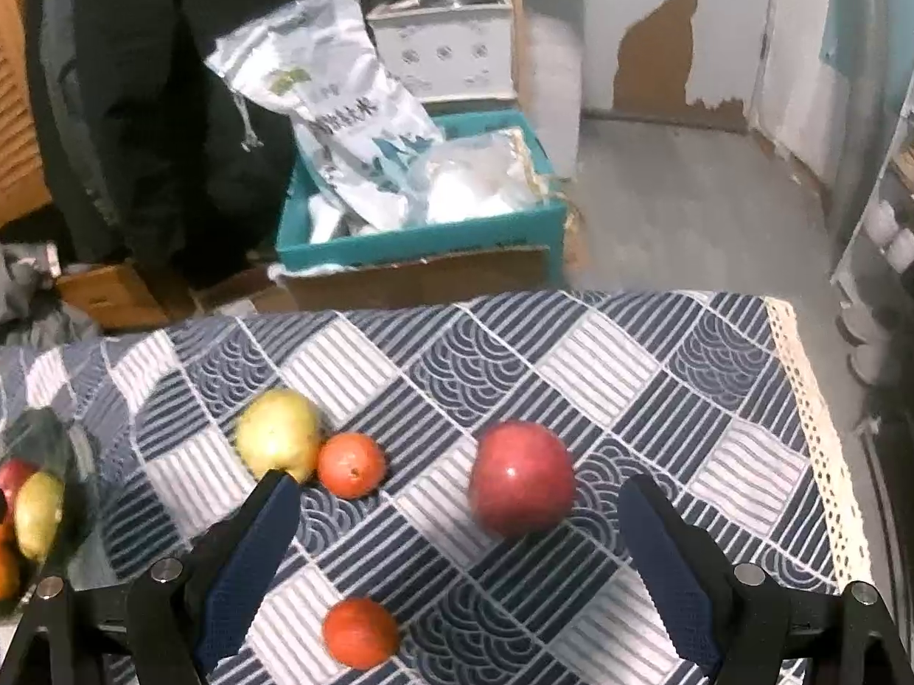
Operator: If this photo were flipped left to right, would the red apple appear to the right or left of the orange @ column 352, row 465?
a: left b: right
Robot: a
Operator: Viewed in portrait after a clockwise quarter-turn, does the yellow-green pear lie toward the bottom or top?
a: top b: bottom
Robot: a
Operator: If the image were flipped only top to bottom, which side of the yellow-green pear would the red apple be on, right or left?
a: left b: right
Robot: b
